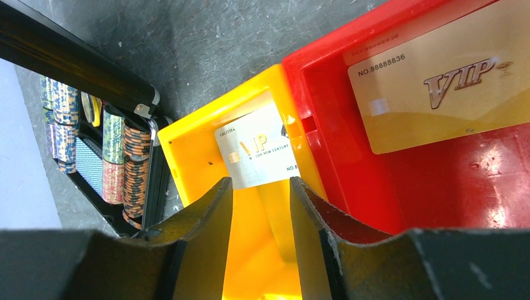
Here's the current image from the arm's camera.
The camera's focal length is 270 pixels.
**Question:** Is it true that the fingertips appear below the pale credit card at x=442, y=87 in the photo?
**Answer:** yes

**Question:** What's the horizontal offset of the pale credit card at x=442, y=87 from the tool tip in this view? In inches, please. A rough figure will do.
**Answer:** 4 to the right

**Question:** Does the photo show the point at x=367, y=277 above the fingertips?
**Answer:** no

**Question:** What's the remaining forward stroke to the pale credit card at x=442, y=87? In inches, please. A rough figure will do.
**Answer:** 1

